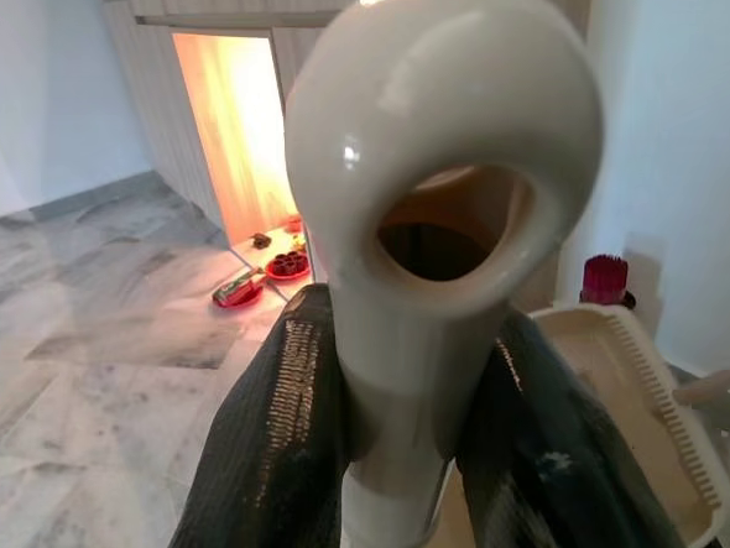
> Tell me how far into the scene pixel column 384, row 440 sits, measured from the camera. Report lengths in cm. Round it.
7 centimeters
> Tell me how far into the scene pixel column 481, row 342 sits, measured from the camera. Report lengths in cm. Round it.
6 centimeters
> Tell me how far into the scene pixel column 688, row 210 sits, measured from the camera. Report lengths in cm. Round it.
87 centimeters
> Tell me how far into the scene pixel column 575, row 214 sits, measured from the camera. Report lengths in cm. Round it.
6 centimeters
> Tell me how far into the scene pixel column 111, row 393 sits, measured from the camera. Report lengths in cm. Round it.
119 centimeters
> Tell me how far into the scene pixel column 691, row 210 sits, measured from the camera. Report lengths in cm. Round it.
87 centimeters
